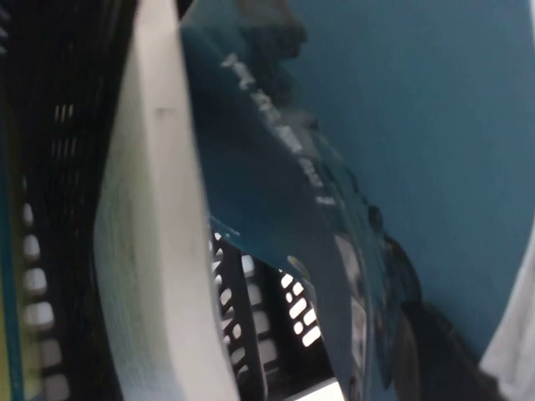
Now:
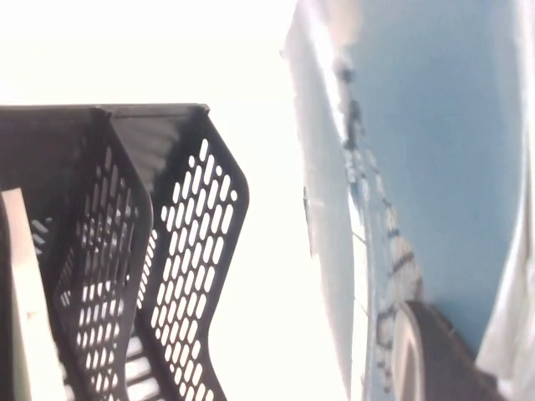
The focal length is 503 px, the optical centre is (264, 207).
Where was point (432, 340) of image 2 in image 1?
on the gripper
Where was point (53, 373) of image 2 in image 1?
[192, 217]
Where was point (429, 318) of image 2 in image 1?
on the gripper
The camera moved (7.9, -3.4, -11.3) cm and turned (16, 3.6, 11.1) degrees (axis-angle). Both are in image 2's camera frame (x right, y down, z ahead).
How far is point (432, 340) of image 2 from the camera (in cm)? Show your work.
Same point in image 1: it moves with the camera, so can't triangulate
Depth ≈ 9.0 cm
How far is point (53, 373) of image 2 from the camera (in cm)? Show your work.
Same point in image 1: (192, 217)
Lens distortion: small
With the camera's turn undone = (192, 217) rotated by (-16, -3.6, -11.1) degrees = (173, 380)
Disparity in x = 173 − 53 = 120 px
Pixels from centre = 173 − 264 = -91 px
Depth = (focal length × move right − pixels from centre × move ahead) / disparity = (503 × 7.9 − (-91) × (-11.3)) / 120 = (3973.7 − 1028.3) / 120 = 2945.4 / 120 = 24.5 cm
